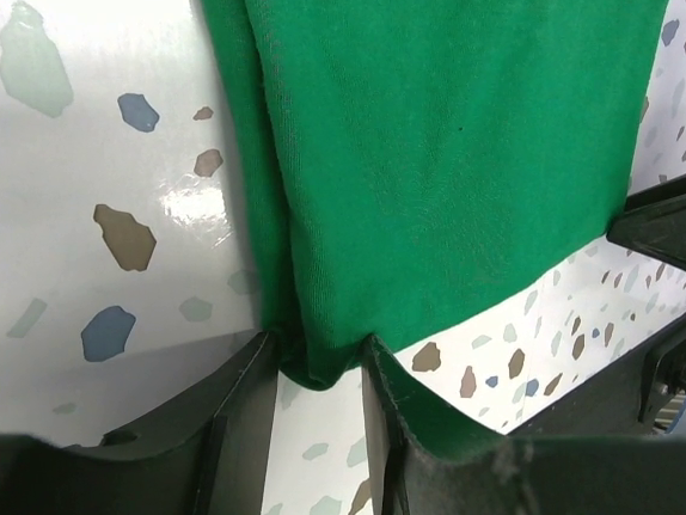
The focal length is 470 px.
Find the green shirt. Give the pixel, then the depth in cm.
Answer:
(432,154), 16.1 cm

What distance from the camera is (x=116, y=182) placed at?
4.40 inches

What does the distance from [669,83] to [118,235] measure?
0.997 feet

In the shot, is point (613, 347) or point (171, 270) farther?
point (613, 347)

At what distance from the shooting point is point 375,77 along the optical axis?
138 mm

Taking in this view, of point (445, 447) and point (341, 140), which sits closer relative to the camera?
point (445, 447)

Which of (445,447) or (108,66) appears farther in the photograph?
(108,66)

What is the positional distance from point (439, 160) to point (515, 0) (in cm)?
6.2

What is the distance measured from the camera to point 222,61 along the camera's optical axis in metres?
0.12

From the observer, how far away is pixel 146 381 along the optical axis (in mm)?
131

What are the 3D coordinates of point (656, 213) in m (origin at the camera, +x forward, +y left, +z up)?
(0.227, -0.155, 0.022)

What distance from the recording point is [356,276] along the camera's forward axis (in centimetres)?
14.9

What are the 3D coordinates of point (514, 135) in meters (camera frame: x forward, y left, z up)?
(0.184, -0.068, 0.048)

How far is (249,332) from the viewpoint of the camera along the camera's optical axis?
0.481ft

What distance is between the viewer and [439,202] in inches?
6.66

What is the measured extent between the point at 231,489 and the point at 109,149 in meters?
0.08

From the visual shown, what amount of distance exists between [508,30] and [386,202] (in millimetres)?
78

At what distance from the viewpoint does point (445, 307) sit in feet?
0.61
